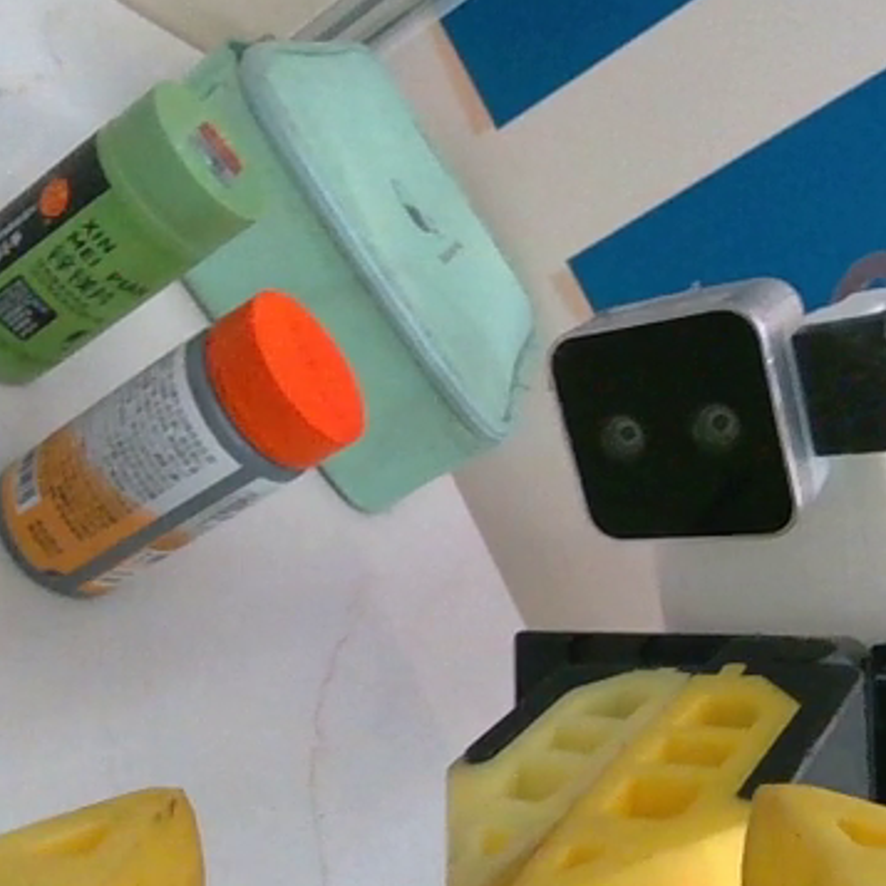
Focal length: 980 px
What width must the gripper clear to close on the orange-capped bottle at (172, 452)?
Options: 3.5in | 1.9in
1.9in
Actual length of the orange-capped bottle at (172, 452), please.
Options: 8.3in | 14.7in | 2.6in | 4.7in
4.7in
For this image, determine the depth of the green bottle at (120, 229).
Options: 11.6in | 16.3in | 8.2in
11.6in
